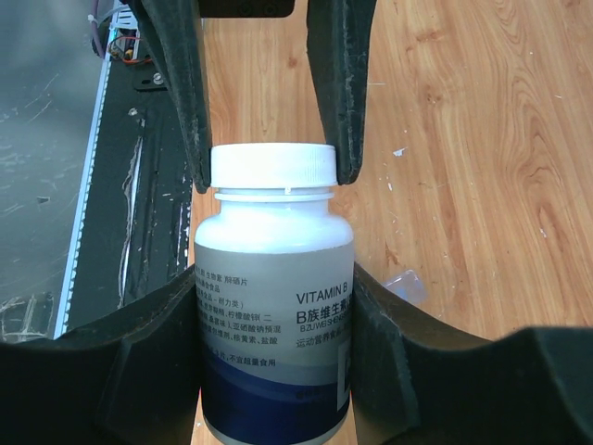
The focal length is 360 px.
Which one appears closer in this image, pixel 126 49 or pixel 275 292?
pixel 275 292

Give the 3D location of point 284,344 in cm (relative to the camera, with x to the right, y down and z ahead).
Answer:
(-0.2, 3.3, 9.4)

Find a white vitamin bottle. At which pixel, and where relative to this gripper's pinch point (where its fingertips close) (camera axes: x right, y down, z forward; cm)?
[272,307], offset (0.1, 0.3, -5.7)

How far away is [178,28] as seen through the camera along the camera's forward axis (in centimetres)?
9.1

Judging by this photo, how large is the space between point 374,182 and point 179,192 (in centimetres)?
21.1

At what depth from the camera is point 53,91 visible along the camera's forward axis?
0.449m

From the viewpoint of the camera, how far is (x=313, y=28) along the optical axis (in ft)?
0.374

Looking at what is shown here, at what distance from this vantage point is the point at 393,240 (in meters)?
0.357

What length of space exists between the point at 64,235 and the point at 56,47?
270mm

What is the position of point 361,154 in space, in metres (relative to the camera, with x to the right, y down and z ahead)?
(0.020, -0.019, 0.105)

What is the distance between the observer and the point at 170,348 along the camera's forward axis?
94 mm

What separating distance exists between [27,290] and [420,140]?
44.2cm

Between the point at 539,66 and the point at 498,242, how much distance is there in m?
0.226

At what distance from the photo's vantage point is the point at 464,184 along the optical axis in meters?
0.370

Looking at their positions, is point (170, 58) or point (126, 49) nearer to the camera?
point (170, 58)

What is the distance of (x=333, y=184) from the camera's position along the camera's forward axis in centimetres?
10.3

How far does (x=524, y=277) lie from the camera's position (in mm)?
335

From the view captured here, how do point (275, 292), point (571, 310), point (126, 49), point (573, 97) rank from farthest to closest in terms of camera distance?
point (126, 49), point (573, 97), point (571, 310), point (275, 292)
